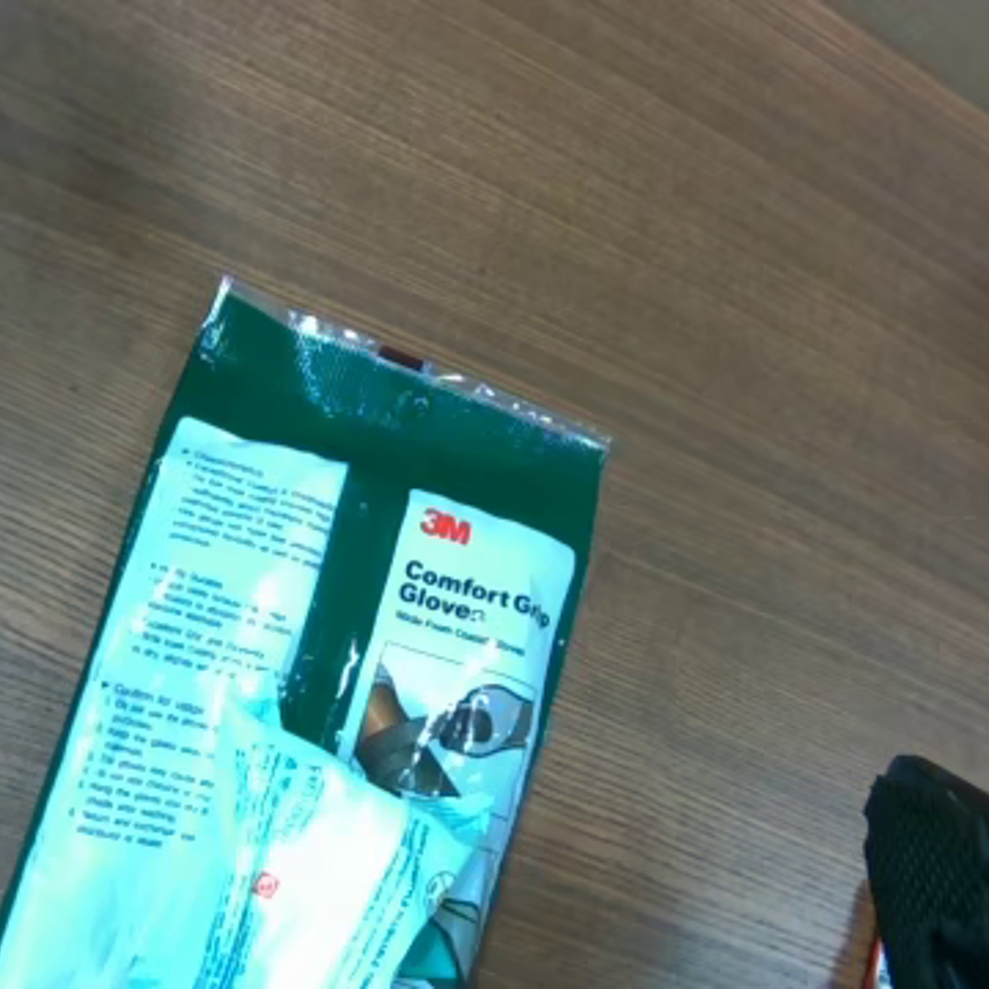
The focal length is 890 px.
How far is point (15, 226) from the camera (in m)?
0.27
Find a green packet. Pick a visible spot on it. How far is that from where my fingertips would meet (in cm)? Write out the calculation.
Where the fingertips would meet: pixel (415, 813), depth ≈ 9.5 cm
Green packet: pixel (298, 745), depth ≈ 24.3 cm
Forward = object depth - fingertip depth = 24.3 - 9.5 = 14.8 cm
Right of the fingertips ≈ -3.4 cm
Down from the fingertips ≈ 3.4 cm
Distance = sqrt(forward^2 + right^2 + down^2) = sqrt(14.8^2 + (-3.4)^2 + 3.4^2) = 15.6 cm
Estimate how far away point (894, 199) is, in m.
0.38
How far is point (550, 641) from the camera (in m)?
0.27
